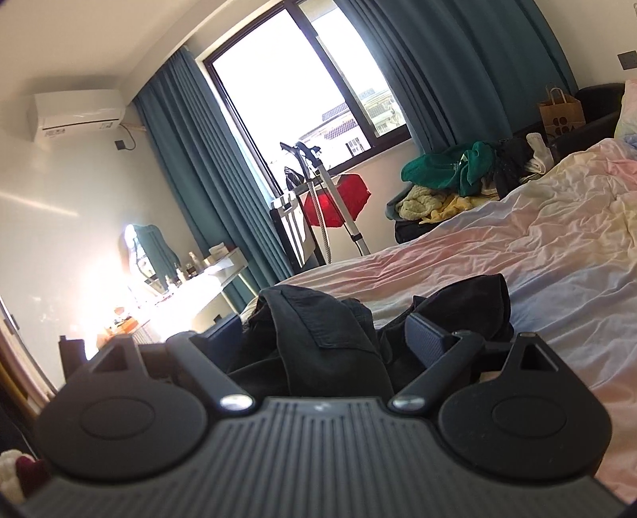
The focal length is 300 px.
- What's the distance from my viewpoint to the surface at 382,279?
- 0.73 meters
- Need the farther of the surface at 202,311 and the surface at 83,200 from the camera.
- the surface at 202,311
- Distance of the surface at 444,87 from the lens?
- 1.51 meters
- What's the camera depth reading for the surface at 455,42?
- 1.36 meters
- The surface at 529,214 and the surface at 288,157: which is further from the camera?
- the surface at 288,157
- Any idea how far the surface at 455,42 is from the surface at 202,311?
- 2.58 meters
